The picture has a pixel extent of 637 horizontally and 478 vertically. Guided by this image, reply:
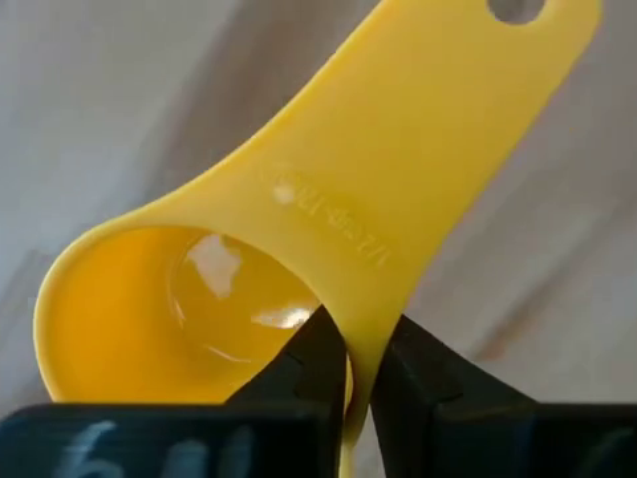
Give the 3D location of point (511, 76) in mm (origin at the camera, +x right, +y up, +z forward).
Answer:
(32, 27, 72)

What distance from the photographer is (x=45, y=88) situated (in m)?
0.16

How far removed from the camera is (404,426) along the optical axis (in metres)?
0.07

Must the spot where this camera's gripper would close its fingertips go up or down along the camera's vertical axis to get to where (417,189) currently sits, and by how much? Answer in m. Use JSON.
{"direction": "up", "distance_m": 0.029}

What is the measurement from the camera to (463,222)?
19.0 centimetres

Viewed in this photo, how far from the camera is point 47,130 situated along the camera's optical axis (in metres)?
0.17

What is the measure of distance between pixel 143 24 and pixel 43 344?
12.4cm

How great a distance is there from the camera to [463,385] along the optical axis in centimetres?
6.3

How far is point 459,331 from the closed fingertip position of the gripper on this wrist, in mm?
115

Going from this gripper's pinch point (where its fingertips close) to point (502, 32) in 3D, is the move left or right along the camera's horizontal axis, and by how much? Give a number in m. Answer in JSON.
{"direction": "right", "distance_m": 0.020}

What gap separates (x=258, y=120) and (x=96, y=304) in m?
0.10

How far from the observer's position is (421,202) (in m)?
0.08

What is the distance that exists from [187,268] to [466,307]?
137mm

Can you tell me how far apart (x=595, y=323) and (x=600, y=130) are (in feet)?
0.30

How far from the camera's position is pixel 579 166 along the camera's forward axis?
0.19 meters

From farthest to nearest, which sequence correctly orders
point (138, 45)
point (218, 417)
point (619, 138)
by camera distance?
point (619, 138)
point (138, 45)
point (218, 417)

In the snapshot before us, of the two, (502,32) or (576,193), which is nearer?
(502,32)

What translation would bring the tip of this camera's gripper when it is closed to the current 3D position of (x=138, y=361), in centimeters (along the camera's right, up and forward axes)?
(-5.7, -1.2, 0.3)

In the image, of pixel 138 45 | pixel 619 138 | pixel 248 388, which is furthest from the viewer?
pixel 619 138

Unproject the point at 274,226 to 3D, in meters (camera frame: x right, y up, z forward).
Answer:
(-0.008, 0.002, 0.077)

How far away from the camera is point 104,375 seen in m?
0.10

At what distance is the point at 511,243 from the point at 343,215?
145 millimetres

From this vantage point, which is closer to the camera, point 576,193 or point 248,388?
point 248,388

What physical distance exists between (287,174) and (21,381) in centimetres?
19.6

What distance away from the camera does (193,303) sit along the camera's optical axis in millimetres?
122

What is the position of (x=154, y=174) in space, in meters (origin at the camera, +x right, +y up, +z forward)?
(-0.067, 0.026, 0.176)
